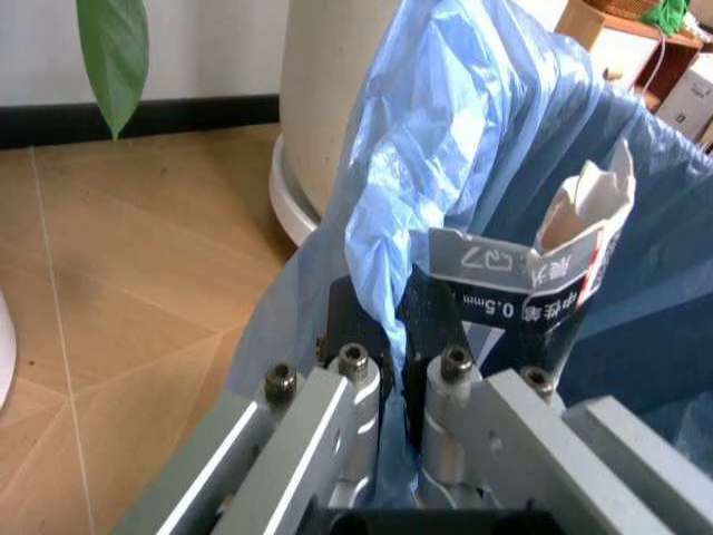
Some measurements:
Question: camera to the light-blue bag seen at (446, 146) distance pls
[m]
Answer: 0.117 m.

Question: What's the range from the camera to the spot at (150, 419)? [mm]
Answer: 475 mm.

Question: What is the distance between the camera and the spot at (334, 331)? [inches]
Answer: 4.0 in.

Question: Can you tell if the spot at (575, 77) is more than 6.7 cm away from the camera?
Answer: Yes.

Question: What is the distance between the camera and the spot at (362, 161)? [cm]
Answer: 12.7 cm.

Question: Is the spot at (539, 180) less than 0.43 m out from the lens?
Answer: Yes.

